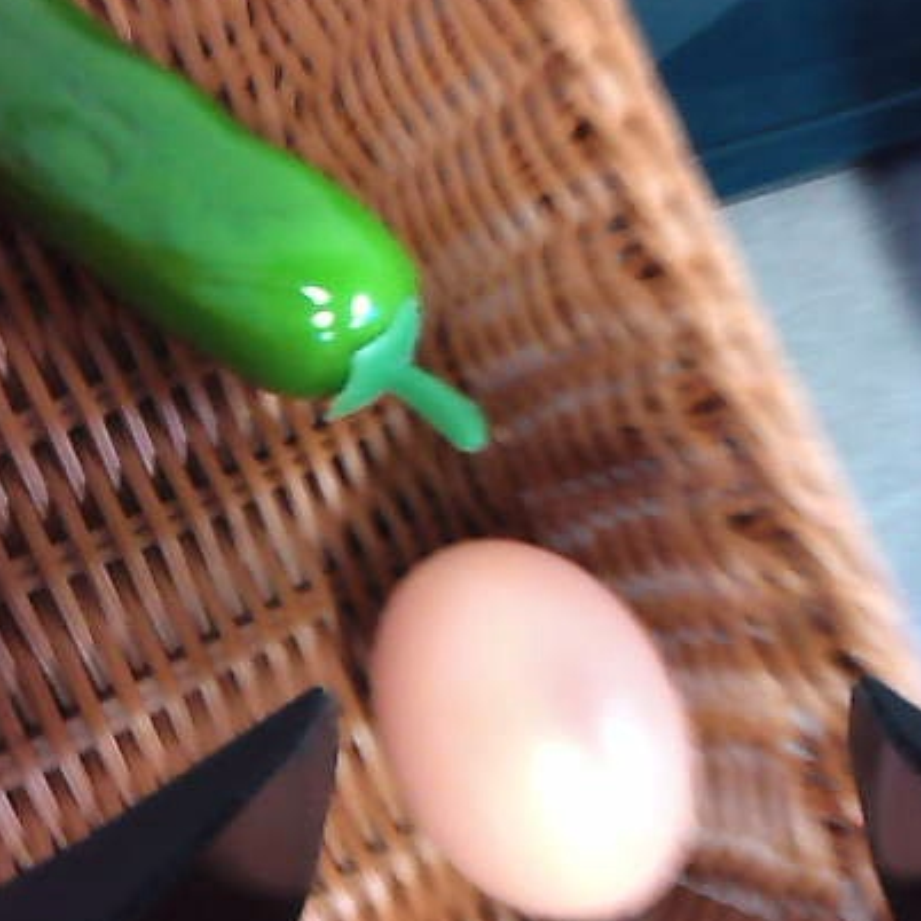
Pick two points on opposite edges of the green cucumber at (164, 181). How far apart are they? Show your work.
Actual span ~ 2.9 cm
Edges: (99, 275), (217, 106)
Span in pixels = sqrt((217 - 99)**2 + (275 - 106)**2) = 206 px
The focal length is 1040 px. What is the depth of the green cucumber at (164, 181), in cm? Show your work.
Depth = focal length * actual span / span in pixels = 1040 * 2.9 / 206 = 14.6 cm
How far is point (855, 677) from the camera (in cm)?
15.8
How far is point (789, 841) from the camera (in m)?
0.169
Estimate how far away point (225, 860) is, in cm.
9.3
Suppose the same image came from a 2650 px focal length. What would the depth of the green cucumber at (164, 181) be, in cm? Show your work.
Depth = focal length * actual span / span in pixels = 2650 * 2.9 / 206 = 37.3 cm
